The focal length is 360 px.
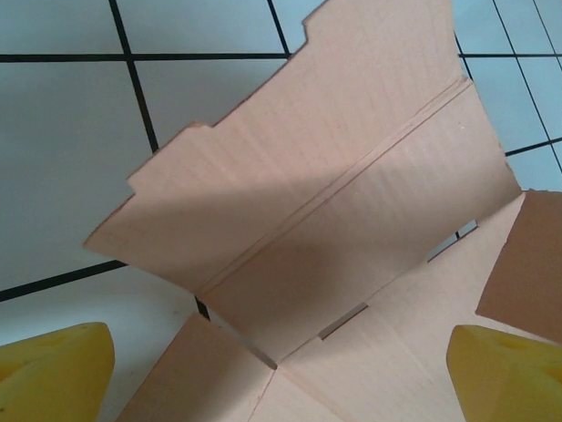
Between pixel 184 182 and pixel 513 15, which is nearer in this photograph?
pixel 184 182

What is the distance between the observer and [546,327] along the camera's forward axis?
8.8cm

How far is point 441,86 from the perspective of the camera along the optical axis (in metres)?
0.093

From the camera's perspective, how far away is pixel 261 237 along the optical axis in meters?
0.097

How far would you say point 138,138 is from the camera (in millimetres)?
174

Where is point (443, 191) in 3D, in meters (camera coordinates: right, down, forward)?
(0.048, -0.006, 0.106)

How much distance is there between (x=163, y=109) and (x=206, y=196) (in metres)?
0.120

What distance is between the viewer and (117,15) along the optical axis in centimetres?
18.4

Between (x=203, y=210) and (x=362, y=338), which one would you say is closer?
(x=203, y=210)

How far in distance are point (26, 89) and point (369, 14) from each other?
0.154 m

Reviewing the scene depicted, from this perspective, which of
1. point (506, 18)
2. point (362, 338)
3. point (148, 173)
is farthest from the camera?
point (506, 18)

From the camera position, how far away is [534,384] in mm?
66

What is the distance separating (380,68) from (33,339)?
0.328 feet

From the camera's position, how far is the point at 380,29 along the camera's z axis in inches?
3.08

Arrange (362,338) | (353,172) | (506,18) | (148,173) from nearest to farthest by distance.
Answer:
(148,173) → (353,172) → (362,338) → (506,18)

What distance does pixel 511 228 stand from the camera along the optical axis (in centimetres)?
11.8

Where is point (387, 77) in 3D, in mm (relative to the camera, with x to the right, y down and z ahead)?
(25, -32, 85)

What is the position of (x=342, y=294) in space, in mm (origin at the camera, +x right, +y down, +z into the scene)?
(20, 27, 114)

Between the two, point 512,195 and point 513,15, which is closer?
point 512,195

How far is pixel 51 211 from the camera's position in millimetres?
150

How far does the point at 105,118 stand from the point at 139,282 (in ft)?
0.259

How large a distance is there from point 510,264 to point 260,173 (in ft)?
0.253

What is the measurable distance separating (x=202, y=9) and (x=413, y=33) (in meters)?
0.168
